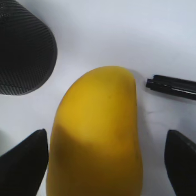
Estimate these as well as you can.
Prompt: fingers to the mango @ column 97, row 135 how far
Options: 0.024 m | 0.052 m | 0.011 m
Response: 0.024 m

